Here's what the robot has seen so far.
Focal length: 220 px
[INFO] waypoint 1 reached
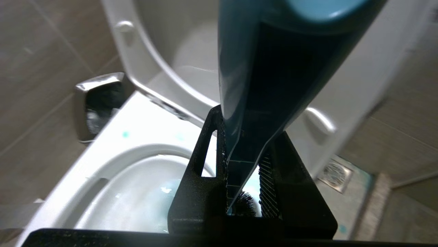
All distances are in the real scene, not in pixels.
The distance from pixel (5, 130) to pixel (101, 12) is 42.0 cm.
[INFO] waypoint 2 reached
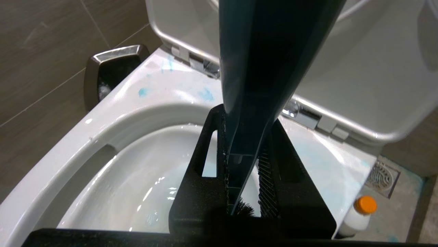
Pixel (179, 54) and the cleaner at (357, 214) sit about 43.7 cm from each other.
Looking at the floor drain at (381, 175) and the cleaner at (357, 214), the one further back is the floor drain.
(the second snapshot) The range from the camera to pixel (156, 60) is 40.9 cm.
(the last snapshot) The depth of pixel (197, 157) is 9.0 cm.
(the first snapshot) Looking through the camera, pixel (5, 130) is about 59.4 cm away.
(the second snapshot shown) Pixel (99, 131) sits 33.8 cm from the camera.
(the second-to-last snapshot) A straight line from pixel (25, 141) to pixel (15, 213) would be 23.1 cm long.
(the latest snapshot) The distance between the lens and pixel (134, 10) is 66.8 cm.
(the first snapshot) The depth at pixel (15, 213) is 67.2 cm.
